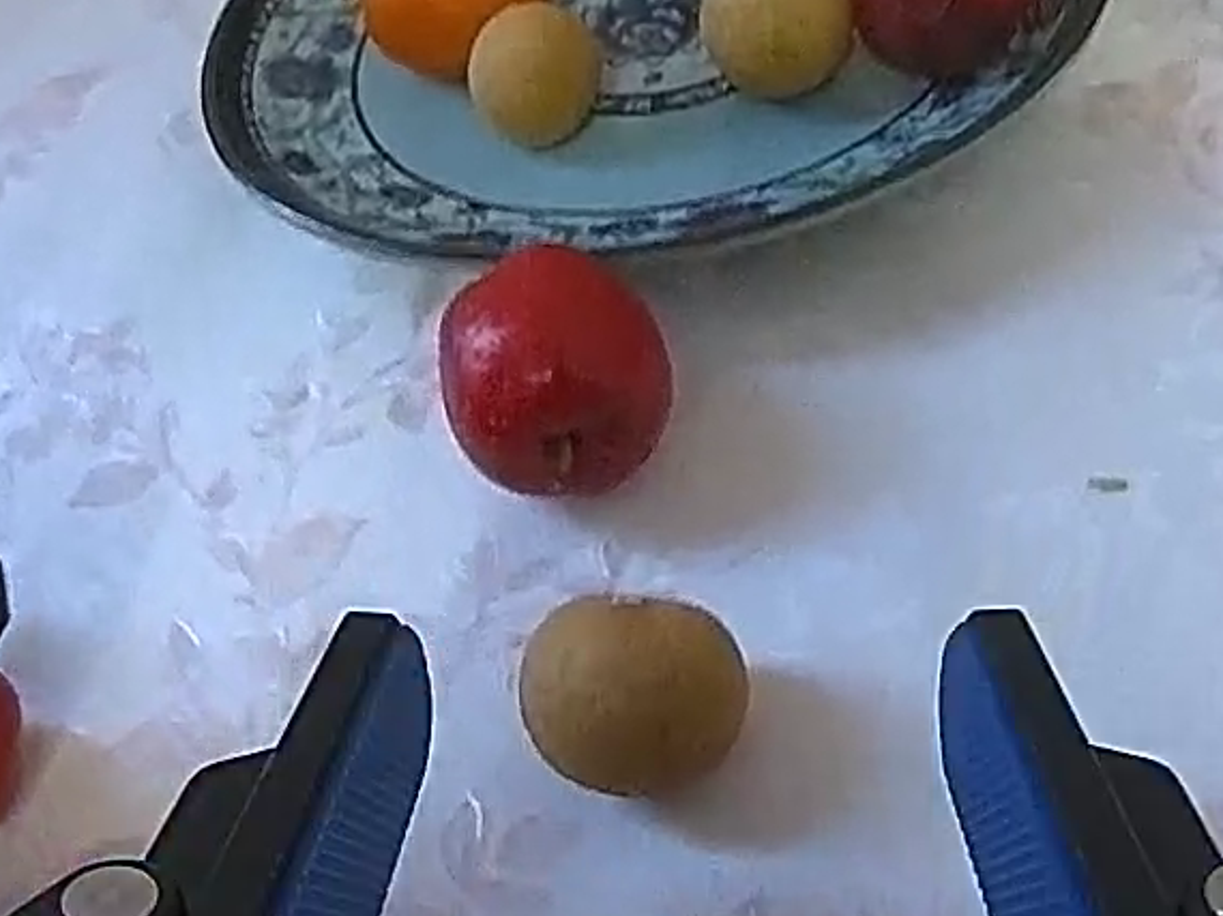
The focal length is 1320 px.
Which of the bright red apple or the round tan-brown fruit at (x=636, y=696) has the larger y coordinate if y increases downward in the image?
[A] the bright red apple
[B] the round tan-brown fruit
[B] the round tan-brown fruit

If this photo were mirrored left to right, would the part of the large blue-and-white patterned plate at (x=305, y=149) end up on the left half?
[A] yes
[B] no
[B] no

